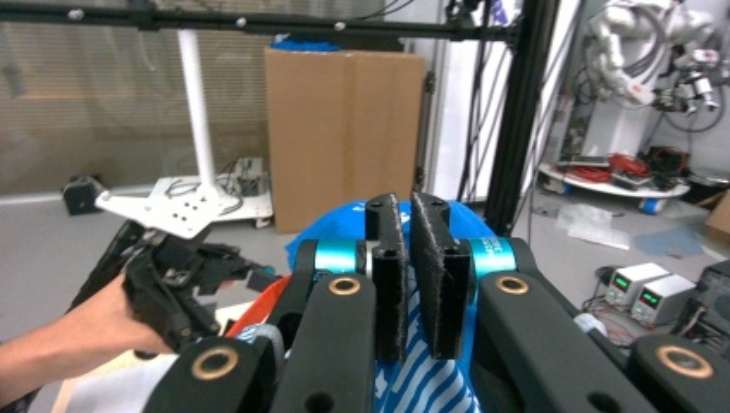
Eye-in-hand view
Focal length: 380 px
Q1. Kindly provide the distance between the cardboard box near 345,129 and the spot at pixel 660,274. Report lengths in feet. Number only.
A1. 4.7

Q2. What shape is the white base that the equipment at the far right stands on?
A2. It is rounded, like a disc.

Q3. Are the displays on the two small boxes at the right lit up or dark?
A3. They are lit up, showing green digits.

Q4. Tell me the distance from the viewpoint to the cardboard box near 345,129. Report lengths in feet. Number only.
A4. 5.7

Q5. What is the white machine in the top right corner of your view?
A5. It is a white robot arm.

